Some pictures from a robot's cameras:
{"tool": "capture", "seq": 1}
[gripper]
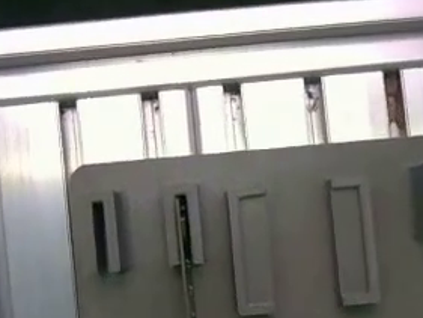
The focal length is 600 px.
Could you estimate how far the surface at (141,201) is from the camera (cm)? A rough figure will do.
I'd say 28 cm.
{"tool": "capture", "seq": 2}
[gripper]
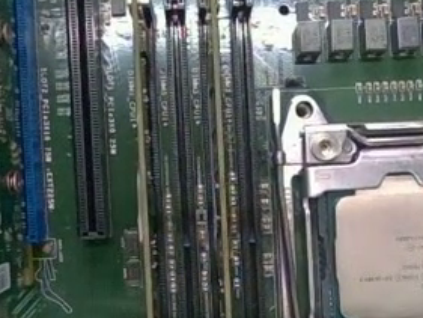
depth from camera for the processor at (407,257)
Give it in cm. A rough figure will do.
Looks like 18 cm.
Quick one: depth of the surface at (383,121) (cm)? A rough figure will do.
About 19 cm.
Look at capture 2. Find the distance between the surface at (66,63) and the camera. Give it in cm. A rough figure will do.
19 cm from the camera.
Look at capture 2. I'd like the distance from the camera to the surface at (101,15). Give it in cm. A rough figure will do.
Roughly 19 cm.
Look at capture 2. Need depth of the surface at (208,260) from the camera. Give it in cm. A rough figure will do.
Around 19 cm.
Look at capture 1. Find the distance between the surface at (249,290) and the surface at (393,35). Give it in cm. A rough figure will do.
About 14 cm.
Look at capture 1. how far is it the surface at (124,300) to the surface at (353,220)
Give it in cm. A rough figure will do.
It's about 11 cm.
